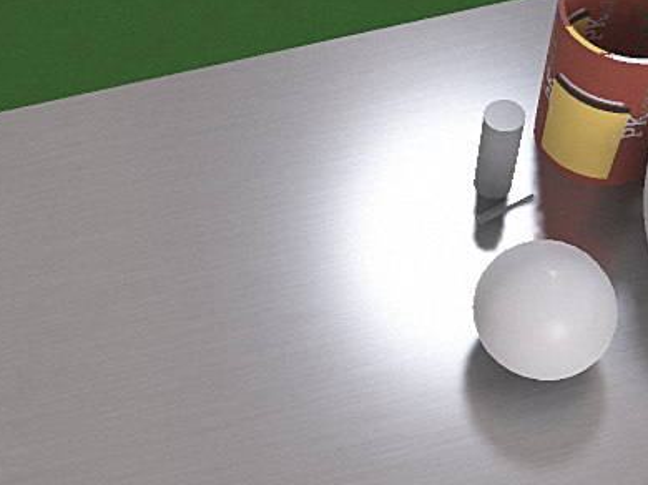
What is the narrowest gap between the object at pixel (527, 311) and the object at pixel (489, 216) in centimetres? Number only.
5
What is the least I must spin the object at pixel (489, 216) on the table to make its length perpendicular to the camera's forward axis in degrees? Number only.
30
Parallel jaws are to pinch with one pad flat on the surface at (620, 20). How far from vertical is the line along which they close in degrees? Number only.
89
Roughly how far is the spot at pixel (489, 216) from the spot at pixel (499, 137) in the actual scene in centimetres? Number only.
5
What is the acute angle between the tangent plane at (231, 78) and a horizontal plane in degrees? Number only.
0
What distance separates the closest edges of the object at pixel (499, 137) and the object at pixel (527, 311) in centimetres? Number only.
5
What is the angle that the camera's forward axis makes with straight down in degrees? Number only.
32
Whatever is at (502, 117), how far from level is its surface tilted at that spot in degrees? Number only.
0
